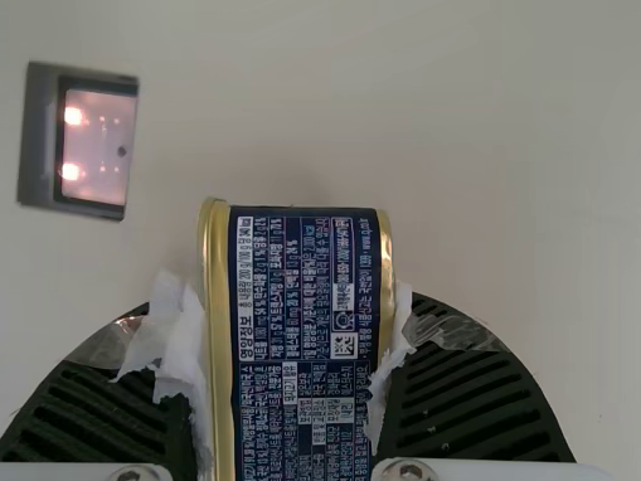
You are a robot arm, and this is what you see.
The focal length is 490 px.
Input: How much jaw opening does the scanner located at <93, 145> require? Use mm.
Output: 52 mm.
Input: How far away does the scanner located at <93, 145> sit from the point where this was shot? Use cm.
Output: 21.7 cm.
